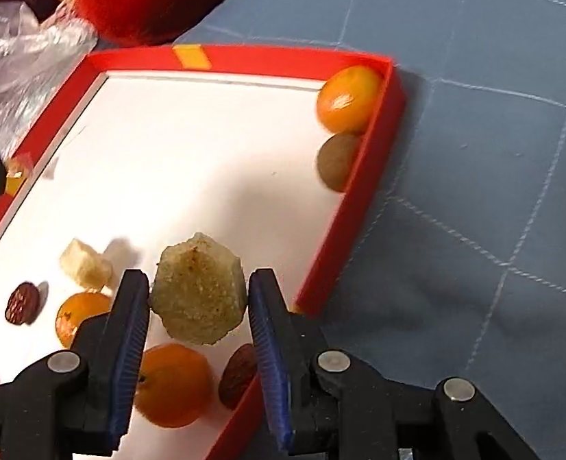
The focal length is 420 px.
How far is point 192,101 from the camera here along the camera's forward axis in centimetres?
25.4

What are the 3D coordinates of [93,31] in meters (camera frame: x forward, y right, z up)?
(0.299, -0.155, 0.166)

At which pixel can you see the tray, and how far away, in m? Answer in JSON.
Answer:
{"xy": [362, 195], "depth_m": 0.173}

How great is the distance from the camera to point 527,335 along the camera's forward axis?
0.449 feet

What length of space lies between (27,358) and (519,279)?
0.859ft

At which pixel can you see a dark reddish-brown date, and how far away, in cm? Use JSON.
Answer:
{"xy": [22, 304], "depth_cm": 22.1}

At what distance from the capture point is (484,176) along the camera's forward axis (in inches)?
6.52

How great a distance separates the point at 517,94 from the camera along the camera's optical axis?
0.551 ft

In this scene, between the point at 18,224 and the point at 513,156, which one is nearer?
the point at 513,156

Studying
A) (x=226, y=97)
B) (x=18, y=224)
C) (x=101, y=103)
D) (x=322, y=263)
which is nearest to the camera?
(x=322, y=263)

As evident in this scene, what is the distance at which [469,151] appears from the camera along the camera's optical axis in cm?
17.2

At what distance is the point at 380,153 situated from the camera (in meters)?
0.179

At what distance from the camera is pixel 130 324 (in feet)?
0.301

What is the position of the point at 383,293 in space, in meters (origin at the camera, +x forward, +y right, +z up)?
(0.167, 0.041, -0.026)

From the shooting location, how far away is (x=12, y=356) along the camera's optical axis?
0.733 feet

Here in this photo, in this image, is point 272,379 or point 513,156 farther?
point 513,156

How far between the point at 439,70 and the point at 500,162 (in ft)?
0.190

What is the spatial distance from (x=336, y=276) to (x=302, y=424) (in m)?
0.105

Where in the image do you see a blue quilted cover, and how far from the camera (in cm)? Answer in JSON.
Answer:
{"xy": [525, 51], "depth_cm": 17.0}

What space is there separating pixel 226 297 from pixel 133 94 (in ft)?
0.763
